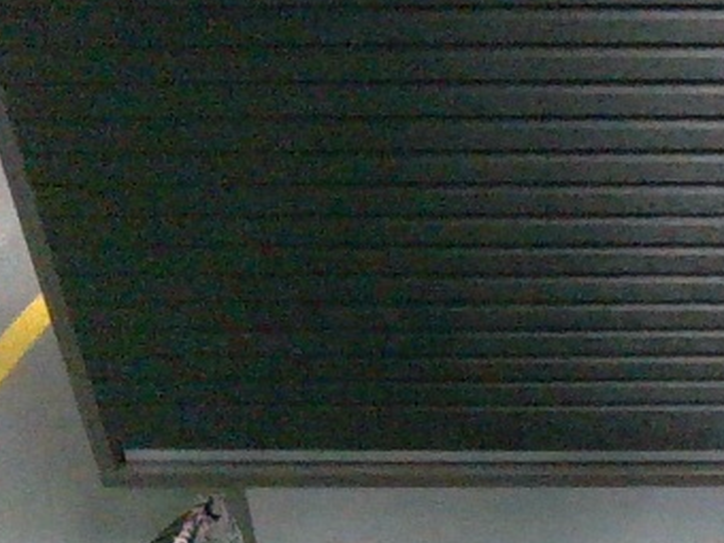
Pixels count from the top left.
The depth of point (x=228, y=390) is 66.2 cm.
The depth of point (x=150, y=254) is 61.7 cm.
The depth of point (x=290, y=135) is 56.0 cm.
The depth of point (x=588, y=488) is 71.1 cm.
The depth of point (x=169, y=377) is 66.4 cm.
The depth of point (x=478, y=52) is 51.6 cm.
